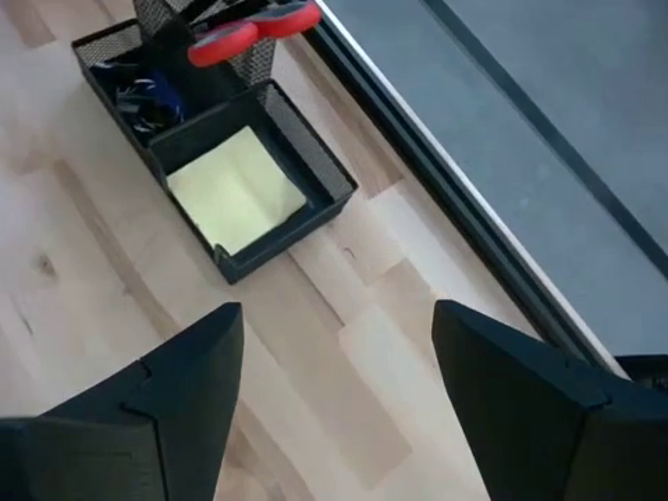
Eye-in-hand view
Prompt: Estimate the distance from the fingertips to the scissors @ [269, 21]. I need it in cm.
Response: 18.2 centimeters

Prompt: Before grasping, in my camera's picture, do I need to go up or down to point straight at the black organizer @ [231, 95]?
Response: up

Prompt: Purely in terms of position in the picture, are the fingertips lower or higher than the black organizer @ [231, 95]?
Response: lower

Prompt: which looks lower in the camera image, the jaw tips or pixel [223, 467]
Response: pixel [223, 467]

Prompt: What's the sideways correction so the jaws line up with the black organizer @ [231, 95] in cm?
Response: left: 7.0 centimeters

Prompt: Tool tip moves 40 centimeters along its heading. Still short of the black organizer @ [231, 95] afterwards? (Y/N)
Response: N

